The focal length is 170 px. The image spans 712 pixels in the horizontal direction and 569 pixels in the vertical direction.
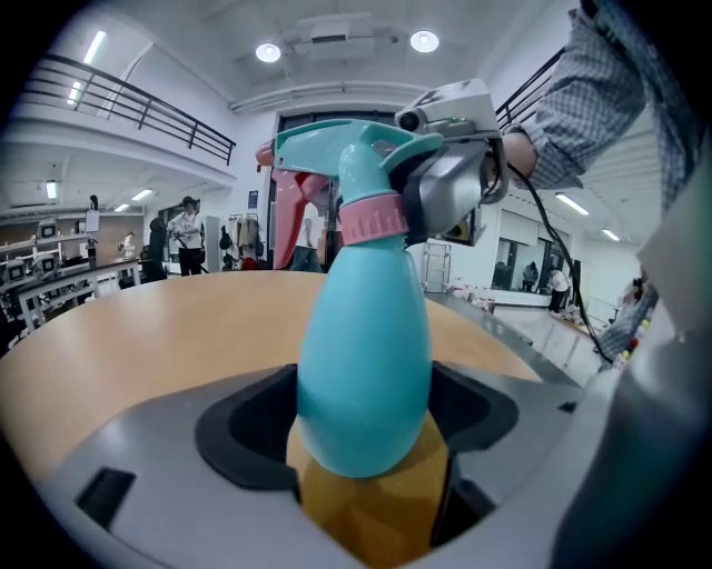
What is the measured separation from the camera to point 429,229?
7.2 cm

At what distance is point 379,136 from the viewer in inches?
2.69

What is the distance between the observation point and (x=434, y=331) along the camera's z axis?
25.4cm

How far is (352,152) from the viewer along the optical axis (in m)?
0.07

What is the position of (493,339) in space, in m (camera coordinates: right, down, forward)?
(0.212, 0.088, 0.214)

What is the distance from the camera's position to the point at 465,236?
0.403 ft

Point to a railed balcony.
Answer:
(134,106)

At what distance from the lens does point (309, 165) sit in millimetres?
85

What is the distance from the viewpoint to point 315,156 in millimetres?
82

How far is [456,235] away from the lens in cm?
12.5
